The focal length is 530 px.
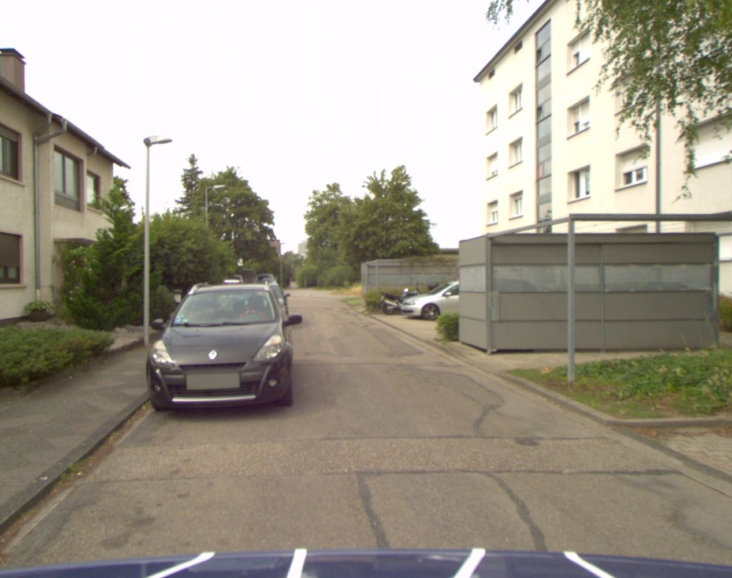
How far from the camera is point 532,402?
722 cm

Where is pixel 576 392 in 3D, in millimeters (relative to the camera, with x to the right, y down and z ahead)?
(2743, 1385, 7419)

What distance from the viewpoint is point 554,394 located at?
7444 millimetres

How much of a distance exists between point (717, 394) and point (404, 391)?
366cm

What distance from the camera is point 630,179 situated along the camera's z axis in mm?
20593

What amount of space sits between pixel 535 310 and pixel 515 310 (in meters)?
0.39

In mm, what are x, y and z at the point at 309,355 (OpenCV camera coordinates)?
(-1260, 1439, 11219)

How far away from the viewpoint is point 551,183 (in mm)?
27271

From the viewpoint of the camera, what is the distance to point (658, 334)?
10.8 metres

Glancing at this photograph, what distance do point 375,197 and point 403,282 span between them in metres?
6.05

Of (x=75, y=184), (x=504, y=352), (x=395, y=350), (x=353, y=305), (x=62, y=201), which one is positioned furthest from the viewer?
(x=353, y=305)

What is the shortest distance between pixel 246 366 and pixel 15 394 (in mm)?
3065

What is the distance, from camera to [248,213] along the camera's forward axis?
44672 mm

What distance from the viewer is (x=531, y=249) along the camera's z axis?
10381 mm

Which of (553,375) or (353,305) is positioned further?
(353,305)

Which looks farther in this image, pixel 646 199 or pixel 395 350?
pixel 646 199

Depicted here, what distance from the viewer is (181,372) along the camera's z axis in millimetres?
5375

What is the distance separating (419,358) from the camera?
11.1 m

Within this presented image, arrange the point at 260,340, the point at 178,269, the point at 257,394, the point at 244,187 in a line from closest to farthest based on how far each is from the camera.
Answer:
the point at 257,394 → the point at 260,340 → the point at 178,269 → the point at 244,187

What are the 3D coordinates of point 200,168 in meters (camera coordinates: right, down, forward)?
(-15.42, -11.09, 46.89)

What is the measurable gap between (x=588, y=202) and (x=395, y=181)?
1160 cm

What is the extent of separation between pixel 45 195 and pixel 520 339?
1297cm

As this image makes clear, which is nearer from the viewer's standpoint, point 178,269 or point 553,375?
point 553,375
